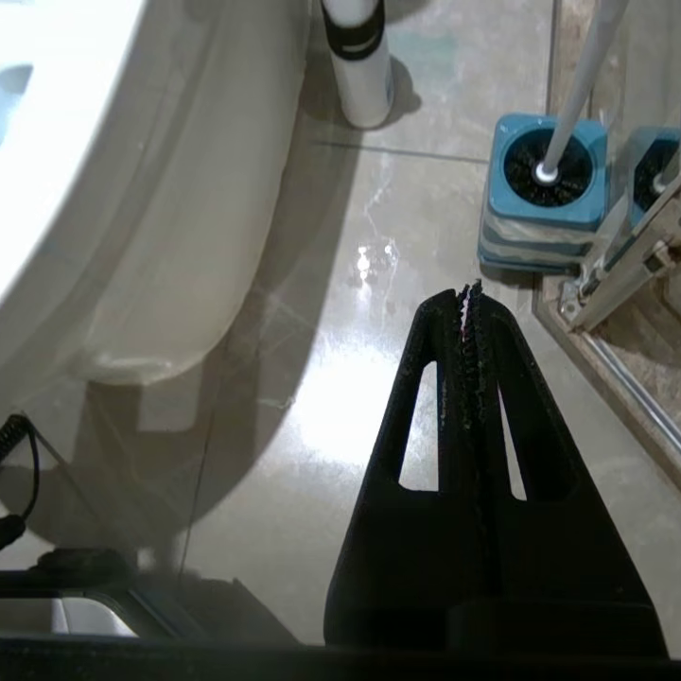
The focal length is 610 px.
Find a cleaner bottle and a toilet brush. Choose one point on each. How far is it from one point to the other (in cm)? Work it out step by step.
Cleaner bottle: pixel (362, 97), depth: about 66.5 cm
Toilet brush: pixel (547, 187), depth: about 52.6 cm
Difference across the image: about 21.5 cm
Depth difference = 66.5 - 52.6 = 13.9 cm
Straight-line distance = sqrt(difference across the image^2 + depth difference^2) = sqrt(21.5^2 + 13.9^2) = 25.6 cm
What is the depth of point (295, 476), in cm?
64.0
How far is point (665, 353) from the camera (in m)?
0.608
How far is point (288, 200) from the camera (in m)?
0.721
